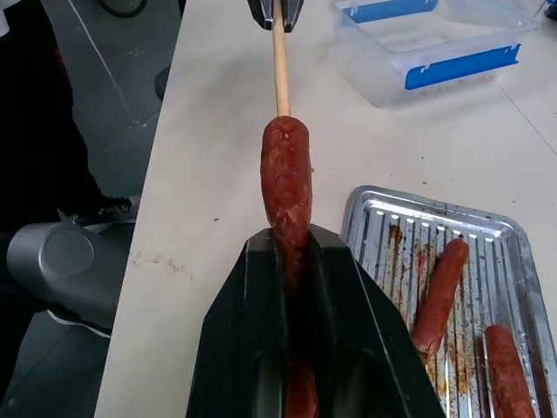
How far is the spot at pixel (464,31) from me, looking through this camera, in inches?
The depth is 19.1 inches.
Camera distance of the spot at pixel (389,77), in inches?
I'd estimate 13.7 inches.
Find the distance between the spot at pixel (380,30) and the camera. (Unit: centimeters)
I'd estimate 45.6 centimeters.
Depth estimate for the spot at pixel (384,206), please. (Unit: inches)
It's about 11.0 inches away.
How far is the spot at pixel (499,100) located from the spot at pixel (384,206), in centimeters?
Somewhere around 23.3 centimeters.
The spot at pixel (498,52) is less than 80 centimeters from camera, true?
Yes
